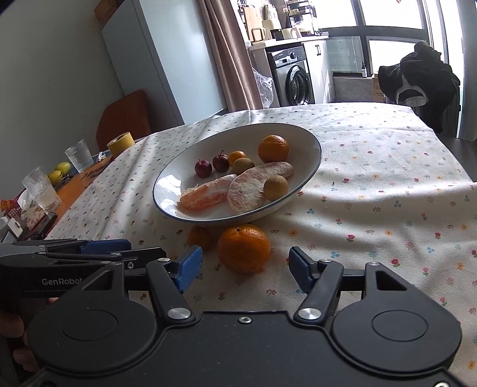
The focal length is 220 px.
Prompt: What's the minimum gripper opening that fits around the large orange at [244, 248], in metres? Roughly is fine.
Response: 0.04

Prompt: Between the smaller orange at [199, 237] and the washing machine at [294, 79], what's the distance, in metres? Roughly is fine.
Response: 1.82

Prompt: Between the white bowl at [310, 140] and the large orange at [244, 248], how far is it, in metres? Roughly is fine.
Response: 0.16

